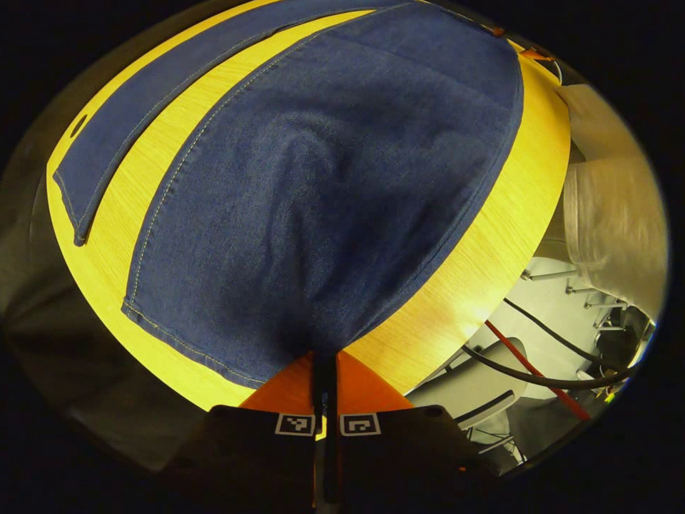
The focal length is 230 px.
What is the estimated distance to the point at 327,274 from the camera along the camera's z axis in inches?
4.56

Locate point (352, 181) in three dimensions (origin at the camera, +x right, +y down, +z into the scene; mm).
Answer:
(6, -43, 110)

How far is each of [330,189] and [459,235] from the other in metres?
0.074

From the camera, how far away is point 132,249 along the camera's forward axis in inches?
4.53

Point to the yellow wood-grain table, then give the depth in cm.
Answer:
[478, 264], 11.6 cm

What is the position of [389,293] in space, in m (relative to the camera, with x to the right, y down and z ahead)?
(0.024, 0.021, 0.113)

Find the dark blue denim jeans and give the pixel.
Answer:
(313,199)

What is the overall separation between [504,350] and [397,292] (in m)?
0.540

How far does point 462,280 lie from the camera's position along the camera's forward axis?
0.117 m

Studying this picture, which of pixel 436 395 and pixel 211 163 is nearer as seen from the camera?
pixel 211 163

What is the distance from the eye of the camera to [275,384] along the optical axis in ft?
0.287

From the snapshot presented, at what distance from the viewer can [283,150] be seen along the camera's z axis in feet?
0.348

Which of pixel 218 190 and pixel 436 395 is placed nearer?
pixel 218 190

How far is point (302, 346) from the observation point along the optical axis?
4.69 inches

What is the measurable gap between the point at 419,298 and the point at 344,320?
43mm

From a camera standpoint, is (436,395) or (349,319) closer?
(349,319)

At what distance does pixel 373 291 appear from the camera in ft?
0.379

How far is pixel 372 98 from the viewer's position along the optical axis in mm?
100

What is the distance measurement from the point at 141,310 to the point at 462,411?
69.8 centimetres
